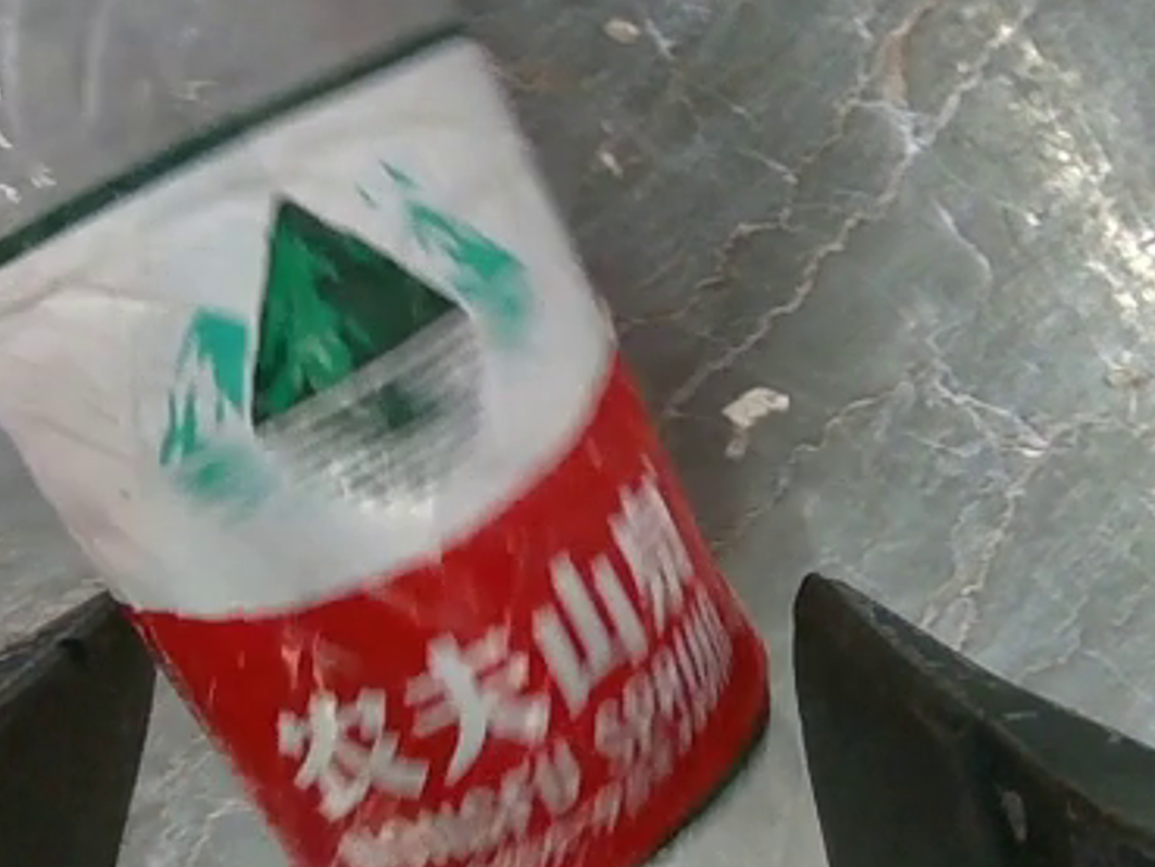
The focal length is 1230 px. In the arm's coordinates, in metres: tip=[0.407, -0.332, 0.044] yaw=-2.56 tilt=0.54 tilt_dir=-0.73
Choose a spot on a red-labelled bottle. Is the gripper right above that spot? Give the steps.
Red-labelled bottle: at (411, 643)
Going straight down, the gripper lands at: (471, 616)
Error right in the image ~ 0.000 m
Error up in the image ~ 0.014 m (measured in the arm's xy plane; from this camera angle, the point appears below the landing spot)
Image right, in the arm's axes = (cos(yaw), sin(yaw)) = (cos(-2.56), sin(-2.56)) = (-0.836, -0.549)
Image up, in the arm's axes = (-sin(yaw), cos(yaw)) = (0.549, -0.836)
Move = error right * image right + error up * image up = 0.000 * (-0.836, -0.549) + 0.014 * (0.549, -0.836) = (0.008, -0.012) m
Goal = tip + move = (0.407, -0.332) + (0.008, -0.012) = (0.415, -0.344) m
Length of the move = sqrt(0.008**2 + (-0.012)**2) = 0.014 m
Lined up (within 0.02 m)? 0.014 < 0.02, so yes
